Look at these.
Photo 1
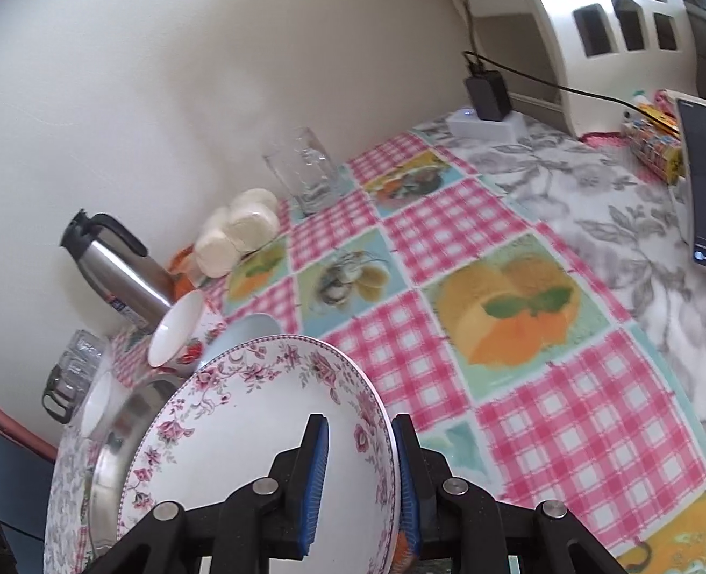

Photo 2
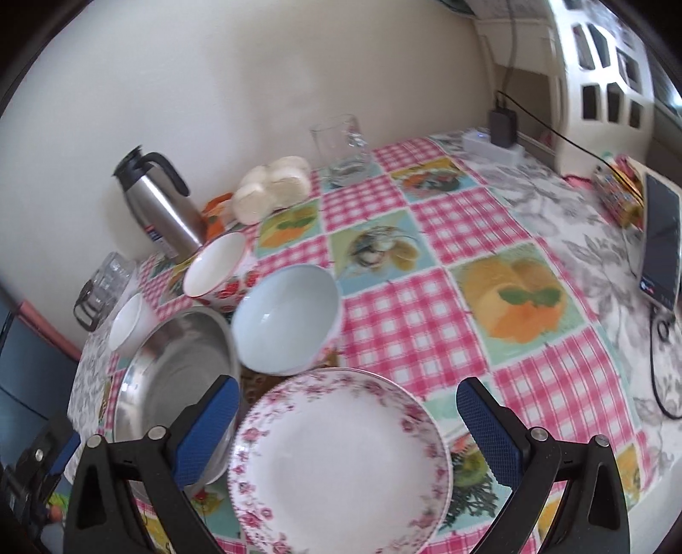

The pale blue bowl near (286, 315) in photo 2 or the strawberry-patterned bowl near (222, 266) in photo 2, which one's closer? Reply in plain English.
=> That would be the pale blue bowl.
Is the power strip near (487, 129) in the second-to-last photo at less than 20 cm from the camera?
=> No
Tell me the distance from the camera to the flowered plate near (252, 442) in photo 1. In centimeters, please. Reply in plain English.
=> Estimated at 16.8 cm.
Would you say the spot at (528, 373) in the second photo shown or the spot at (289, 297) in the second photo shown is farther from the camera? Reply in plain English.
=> My answer is the spot at (289, 297) in the second photo shown.
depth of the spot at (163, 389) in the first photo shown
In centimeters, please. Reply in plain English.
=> Maybe 29.9 cm.
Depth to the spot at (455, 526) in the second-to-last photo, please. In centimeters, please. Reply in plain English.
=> About 6.0 cm.
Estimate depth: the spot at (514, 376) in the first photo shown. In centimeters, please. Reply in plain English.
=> Roughly 19.4 cm.
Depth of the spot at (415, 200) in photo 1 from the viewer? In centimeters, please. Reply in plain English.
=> The camera is 38.1 cm from the spot at (415, 200) in photo 1.
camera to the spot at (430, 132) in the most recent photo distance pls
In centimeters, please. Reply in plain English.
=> Around 50.8 cm.
